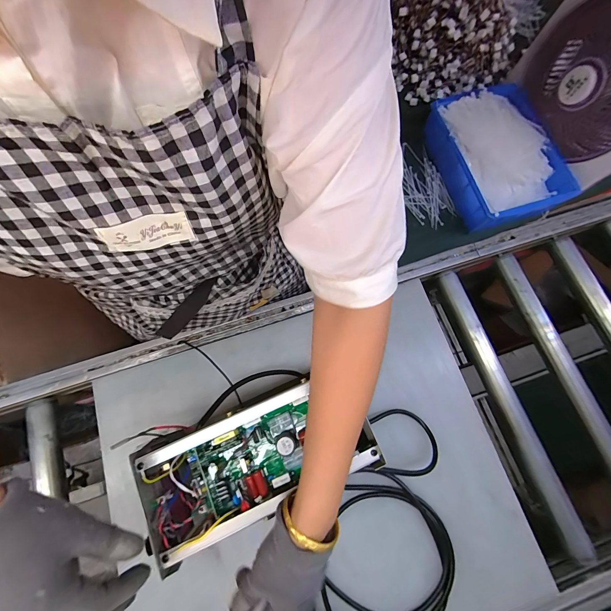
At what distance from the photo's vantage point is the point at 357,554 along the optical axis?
514 millimetres

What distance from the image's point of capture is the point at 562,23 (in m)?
0.547

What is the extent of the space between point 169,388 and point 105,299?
0.232m

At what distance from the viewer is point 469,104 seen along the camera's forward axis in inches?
24.96

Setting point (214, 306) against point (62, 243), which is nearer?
point (62, 243)

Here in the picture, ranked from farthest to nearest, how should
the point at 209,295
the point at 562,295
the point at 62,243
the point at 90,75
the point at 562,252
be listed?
the point at 562,295
the point at 562,252
the point at 209,295
the point at 62,243
the point at 90,75

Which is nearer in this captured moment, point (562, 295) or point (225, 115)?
point (225, 115)

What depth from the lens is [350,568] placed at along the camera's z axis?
0.505 m

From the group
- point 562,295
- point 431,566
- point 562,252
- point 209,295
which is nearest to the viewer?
point 209,295

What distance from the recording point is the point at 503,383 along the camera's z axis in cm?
61.8

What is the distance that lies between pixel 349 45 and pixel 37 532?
1.309 feet

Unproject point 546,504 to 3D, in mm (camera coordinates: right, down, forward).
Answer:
(462, 382, 580)

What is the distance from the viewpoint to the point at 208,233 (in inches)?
10.14

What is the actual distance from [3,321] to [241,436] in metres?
0.586

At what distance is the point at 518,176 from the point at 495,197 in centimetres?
5.2

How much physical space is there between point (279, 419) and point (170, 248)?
0.832ft

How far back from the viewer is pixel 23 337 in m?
0.637

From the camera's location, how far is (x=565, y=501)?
573mm

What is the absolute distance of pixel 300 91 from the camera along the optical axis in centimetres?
17.2

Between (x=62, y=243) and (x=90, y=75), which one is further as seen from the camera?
(x=62, y=243)

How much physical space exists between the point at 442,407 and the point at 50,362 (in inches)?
32.65

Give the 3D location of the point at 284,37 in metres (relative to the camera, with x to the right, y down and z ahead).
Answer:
(-0.011, -0.137, 0.155)

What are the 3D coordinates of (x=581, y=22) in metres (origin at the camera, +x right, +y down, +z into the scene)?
(0.482, -0.494, 0.529)
